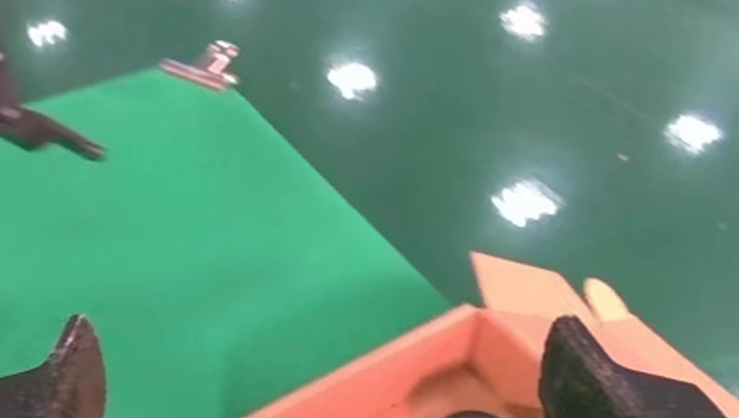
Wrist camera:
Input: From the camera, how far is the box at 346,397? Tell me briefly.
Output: Somewhere near 42.5 centimeters.
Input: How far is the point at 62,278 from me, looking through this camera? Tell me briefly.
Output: The point at 62,278 sits about 51.9 centimeters away.
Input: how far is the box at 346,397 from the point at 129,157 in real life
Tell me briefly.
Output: Best guess: 32.6 centimeters.
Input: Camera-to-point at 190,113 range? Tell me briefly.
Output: 70.5 centimeters.
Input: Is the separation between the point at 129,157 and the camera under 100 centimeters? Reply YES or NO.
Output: YES
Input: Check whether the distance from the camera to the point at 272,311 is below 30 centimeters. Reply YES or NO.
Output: NO
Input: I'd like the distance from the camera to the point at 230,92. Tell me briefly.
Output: It's 74.4 centimeters away.
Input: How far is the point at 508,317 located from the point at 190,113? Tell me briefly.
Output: That's roughly 37.4 centimeters.
